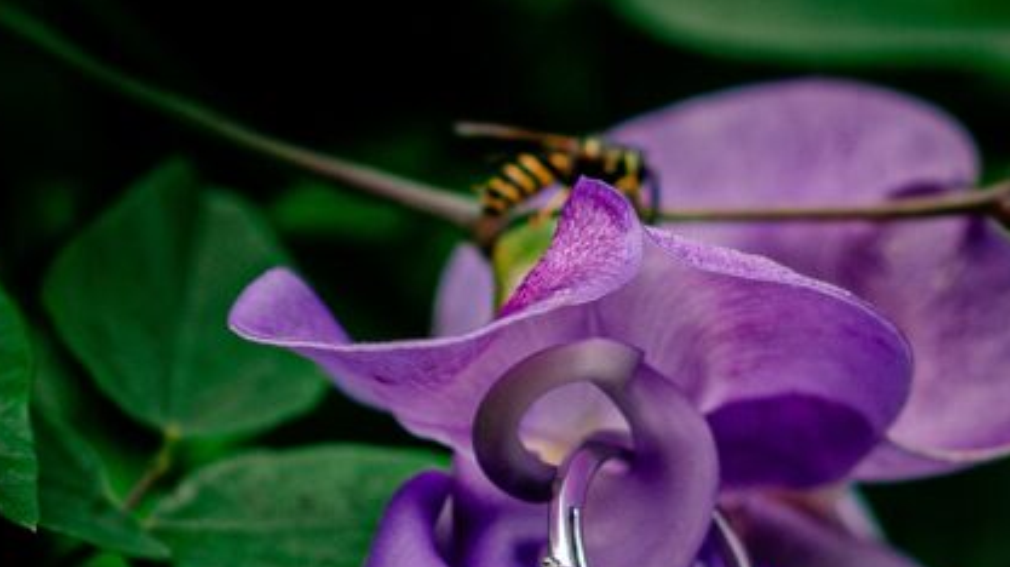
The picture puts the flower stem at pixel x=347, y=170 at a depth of 9.7 inches.
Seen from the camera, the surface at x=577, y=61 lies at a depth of 12.5 inches.
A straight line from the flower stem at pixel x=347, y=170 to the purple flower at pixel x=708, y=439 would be 1.5 inches long.
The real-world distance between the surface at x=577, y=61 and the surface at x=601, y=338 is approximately 4.1 inches.
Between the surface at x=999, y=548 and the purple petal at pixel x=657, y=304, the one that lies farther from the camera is the surface at x=999, y=548.
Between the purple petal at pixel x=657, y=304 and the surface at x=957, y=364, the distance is 1.3 inches.
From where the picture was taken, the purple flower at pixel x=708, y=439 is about 8.8 inches away.
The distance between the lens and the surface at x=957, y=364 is 9.6 inches.
